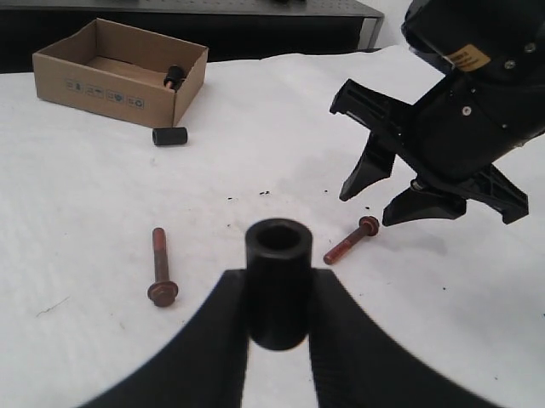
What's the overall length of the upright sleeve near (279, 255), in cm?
3.5 centimeters

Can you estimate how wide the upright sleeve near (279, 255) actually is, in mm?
17 millimeters

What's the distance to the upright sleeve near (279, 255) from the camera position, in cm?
10.2 centimeters

